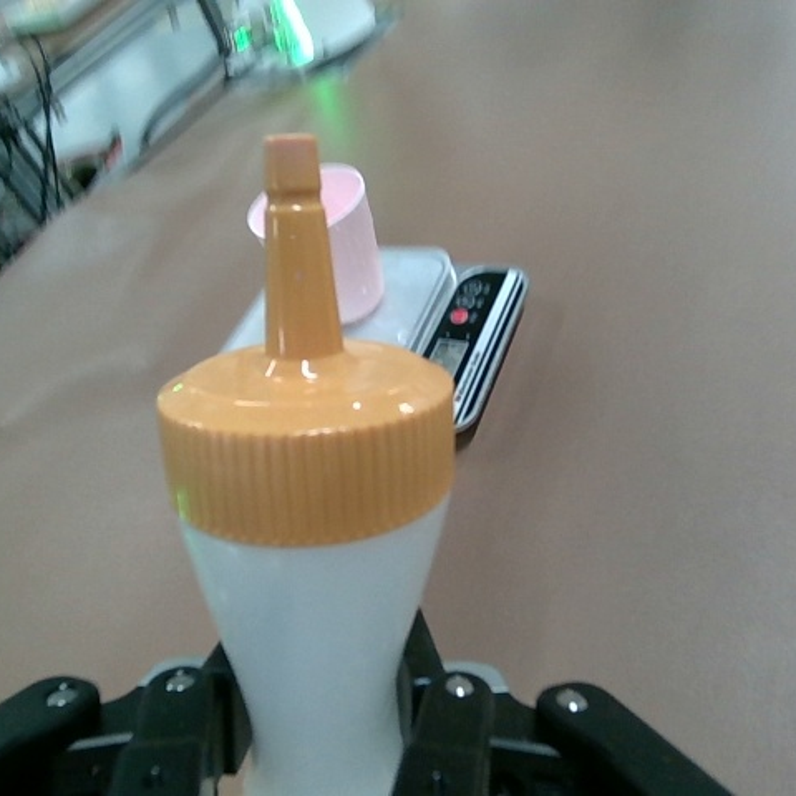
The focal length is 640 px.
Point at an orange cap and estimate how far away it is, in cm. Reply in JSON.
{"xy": [312, 438], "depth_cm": 8.1}
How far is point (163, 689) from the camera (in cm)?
11.6
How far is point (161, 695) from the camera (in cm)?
11.4
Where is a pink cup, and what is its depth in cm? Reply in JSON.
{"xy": [352, 239], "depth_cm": 39.0}
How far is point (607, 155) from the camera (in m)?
0.539
